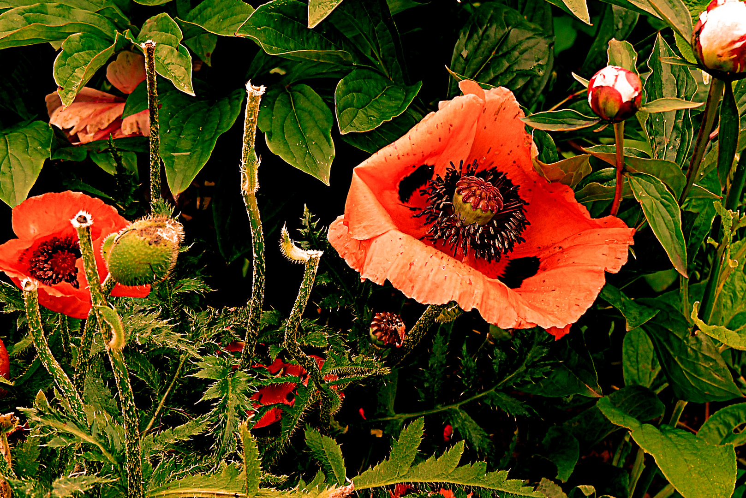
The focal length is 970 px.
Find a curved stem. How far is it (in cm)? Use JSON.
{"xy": [703, 136], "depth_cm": 41.9}
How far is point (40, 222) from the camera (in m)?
0.403
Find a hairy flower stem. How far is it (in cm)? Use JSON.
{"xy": [254, 220], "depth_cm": 36.4}
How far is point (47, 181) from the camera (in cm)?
52.5
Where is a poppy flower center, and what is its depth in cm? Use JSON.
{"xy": [474, 211], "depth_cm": 44.4}
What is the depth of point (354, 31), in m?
0.499
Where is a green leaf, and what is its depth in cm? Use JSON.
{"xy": [668, 121], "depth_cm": 48.1}
